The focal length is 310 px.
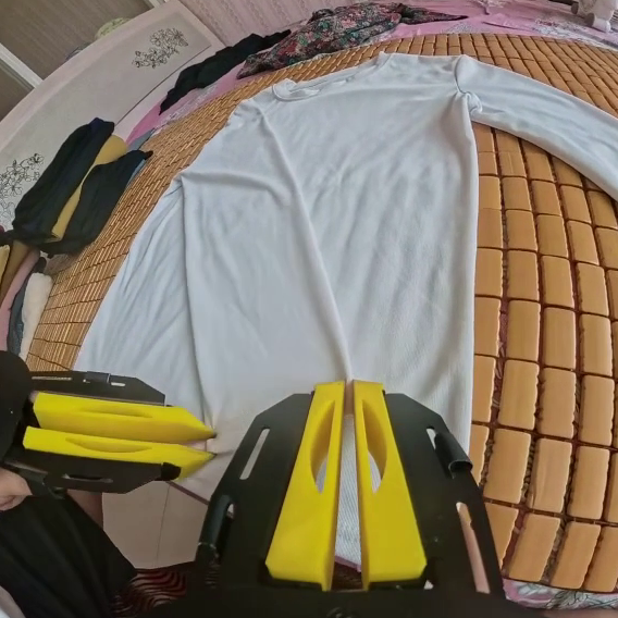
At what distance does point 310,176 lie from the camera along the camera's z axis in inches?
13.33

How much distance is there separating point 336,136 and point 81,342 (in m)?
0.483

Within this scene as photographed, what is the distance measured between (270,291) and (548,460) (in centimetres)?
24.1

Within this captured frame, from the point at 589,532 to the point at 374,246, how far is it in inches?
9.66

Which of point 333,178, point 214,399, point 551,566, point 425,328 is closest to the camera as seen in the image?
point 551,566

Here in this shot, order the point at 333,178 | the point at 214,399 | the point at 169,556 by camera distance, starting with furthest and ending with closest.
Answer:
the point at 169,556, the point at 333,178, the point at 214,399

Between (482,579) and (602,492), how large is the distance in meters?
0.140

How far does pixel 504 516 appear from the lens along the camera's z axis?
0.378 feet

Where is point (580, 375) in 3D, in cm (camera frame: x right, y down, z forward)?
(16.0, 3.0, 13.3)

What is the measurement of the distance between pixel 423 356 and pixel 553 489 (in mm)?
111

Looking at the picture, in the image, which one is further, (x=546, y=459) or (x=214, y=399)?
(x=214, y=399)

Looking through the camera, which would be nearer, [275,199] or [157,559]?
[275,199]

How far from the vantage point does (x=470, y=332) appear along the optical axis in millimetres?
174

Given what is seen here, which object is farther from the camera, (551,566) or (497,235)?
(497,235)

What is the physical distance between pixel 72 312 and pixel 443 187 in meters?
0.656

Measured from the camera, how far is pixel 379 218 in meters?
0.259

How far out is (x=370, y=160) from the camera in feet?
1.016

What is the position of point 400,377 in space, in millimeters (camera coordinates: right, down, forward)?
(57, 41, 181)

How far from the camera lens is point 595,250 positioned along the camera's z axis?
6.38 inches

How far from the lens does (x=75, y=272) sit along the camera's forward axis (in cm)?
64.2

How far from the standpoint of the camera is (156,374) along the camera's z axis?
0.288 m

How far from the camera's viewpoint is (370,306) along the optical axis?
0.713 ft

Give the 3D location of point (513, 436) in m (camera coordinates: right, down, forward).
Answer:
(0.113, 0.066, 0.135)
